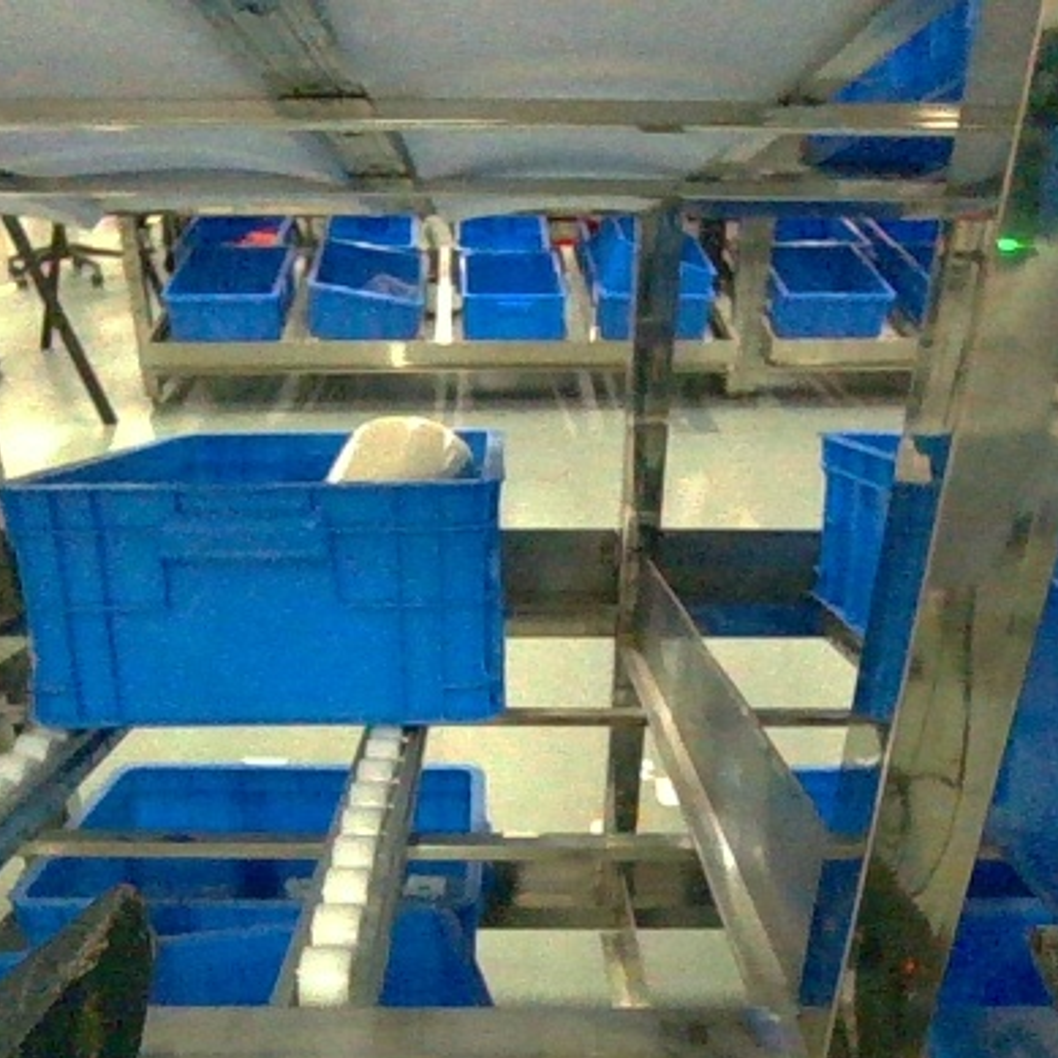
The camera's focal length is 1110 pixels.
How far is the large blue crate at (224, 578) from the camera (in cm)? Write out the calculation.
Physical size ≈ 30.3 cm
Endpoints: (23, 581), (499, 576)
Size in pixels = √((499 − 23)² + (581 − 576)²) = 476 px
Depth = focal length × physical size / size in pixels = 1110 × 30.3 / 476 = 70.7 cm
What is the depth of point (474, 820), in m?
1.272
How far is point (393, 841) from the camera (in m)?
0.618
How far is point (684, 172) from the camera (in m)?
0.702
